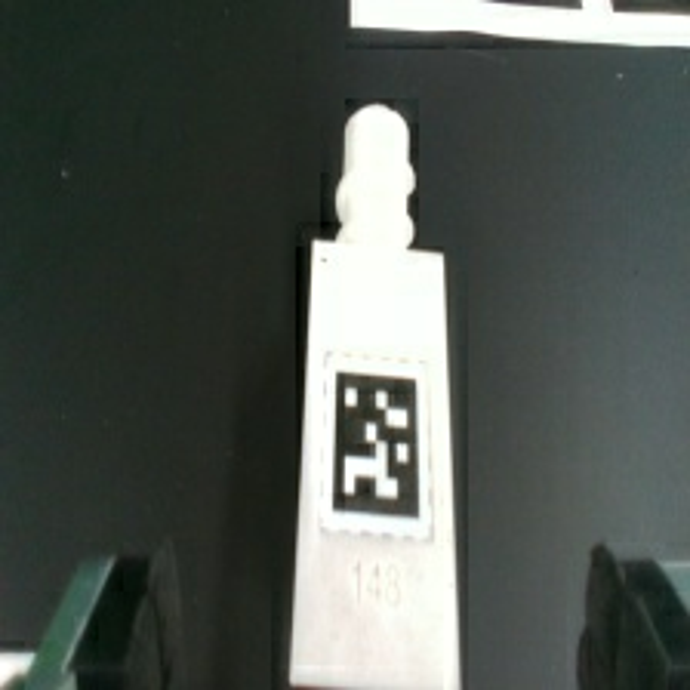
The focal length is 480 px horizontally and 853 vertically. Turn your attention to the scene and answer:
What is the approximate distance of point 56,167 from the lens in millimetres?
176

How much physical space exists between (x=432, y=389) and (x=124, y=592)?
2.90 inches

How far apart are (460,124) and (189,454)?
0.399 feet

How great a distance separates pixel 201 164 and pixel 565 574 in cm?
14.4

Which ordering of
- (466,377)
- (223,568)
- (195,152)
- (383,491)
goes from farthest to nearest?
(195,152), (466,377), (223,568), (383,491)

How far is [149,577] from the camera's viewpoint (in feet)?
0.250

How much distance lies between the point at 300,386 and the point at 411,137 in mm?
73

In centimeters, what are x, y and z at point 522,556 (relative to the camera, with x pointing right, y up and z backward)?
(5.1, -3.6, -14.5)

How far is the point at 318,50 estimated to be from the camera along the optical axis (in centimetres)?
19.8

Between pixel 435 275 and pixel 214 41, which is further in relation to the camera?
pixel 214 41

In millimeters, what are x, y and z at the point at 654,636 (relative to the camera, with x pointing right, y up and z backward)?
(44, -24, -70)

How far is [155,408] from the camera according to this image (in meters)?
0.152

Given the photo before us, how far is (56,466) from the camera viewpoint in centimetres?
14.6

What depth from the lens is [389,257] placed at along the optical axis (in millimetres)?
132

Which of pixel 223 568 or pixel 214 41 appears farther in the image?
pixel 214 41

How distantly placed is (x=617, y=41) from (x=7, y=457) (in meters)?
0.242

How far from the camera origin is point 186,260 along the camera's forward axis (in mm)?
167

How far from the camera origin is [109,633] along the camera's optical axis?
69 millimetres

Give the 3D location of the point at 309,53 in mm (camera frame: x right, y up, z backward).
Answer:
(-16, 65, -197)

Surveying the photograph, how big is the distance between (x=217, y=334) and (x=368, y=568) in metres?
0.077

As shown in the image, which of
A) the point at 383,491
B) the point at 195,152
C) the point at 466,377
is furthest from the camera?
the point at 195,152

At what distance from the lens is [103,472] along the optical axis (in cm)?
14.6
